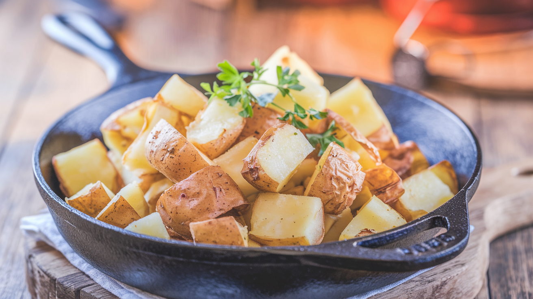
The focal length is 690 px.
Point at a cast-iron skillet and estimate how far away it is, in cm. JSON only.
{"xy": [254, 263], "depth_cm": 27.5}
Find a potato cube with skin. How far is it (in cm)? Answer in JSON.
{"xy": [199, 200], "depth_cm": 30.3}
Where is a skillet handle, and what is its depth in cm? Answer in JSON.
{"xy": [402, 254], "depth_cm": 27.4}
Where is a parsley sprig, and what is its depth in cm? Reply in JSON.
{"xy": [246, 97], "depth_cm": 34.0}
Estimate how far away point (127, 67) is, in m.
0.461
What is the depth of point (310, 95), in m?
0.359
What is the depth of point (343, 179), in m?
0.314
